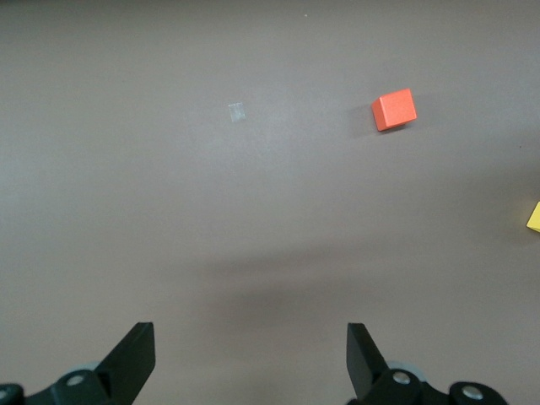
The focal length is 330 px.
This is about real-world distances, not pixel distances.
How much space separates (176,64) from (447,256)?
22.63 inches

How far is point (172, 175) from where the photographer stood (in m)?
0.568

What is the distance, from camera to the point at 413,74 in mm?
547

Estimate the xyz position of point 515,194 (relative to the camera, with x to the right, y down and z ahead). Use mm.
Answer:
(419, -20, 561)

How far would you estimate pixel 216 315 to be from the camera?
23.14 inches

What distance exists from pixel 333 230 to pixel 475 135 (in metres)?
0.291

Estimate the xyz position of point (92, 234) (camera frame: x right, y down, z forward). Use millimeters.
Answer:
(-321, 50, 579)

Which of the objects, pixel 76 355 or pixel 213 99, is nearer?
pixel 213 99

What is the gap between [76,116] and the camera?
0.562 metres

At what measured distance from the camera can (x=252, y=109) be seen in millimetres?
556

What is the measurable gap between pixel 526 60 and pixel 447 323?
18.45 inches

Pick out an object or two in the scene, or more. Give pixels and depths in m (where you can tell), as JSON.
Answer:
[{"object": "yellow cube", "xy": [535, 217]}, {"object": "orange-red cube", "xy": [393, 110], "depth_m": 0.509}]

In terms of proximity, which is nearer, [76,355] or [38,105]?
[38,105]

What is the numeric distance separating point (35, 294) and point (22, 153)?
0.256 metres

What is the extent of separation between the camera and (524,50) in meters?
0.541

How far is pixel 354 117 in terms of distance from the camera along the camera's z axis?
1.820 feet

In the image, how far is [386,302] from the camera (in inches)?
22.84

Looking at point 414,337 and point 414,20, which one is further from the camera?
point 414,337
